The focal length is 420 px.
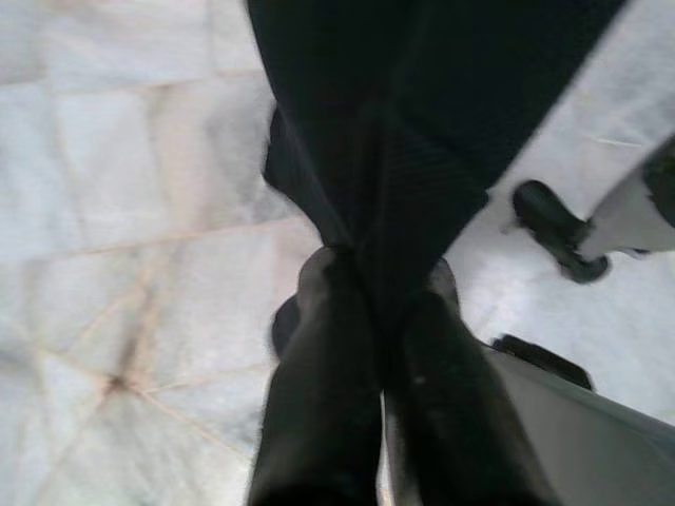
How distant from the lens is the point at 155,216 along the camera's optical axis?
0.67 m

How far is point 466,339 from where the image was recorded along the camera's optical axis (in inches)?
2.81

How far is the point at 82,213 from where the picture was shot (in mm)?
671

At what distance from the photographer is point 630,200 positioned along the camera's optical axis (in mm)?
426

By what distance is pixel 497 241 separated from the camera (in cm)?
68.2

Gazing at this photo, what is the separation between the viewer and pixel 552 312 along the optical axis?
2.234 feet

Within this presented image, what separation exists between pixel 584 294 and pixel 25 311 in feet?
2.94

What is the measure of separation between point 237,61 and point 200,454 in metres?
0.63

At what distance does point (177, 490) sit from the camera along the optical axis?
668 millimetres

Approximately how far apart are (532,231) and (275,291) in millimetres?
419

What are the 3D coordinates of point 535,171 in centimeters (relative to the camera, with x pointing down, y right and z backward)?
(-13.8, 31.8, -68.9)

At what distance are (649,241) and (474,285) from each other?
274mm

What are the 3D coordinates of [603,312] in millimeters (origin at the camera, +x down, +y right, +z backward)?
(92, 429, -688)

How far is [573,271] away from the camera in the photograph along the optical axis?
2.176 feet

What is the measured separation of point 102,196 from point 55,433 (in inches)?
15.05

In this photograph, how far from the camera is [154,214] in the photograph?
0.67m

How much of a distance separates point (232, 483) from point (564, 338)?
1.896 ft

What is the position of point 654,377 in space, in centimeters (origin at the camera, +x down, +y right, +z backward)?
(19.9, 51.3, -69.0)
